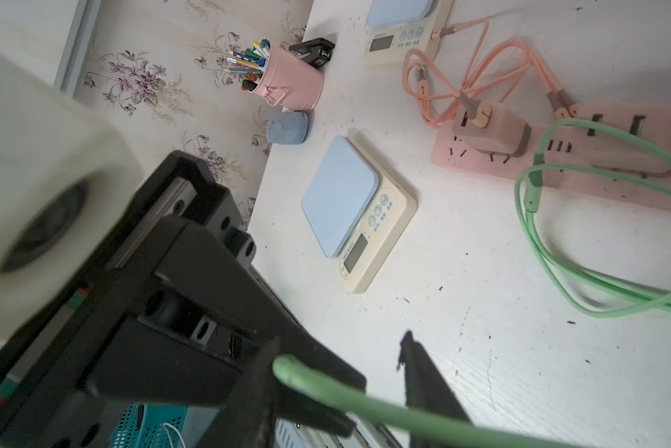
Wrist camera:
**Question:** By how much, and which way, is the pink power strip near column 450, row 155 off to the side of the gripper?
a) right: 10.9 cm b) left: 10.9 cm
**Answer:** a) right: 10.9 cm

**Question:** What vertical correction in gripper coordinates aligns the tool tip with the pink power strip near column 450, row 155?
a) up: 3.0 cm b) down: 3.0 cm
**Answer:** b) down: 3.0 cm

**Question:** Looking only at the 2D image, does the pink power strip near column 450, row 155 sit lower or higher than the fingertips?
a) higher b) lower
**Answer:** a) higher

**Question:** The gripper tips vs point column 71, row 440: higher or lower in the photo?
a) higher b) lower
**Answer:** a) higher

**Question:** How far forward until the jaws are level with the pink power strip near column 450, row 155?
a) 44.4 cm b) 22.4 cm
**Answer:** b) 22.4 cm

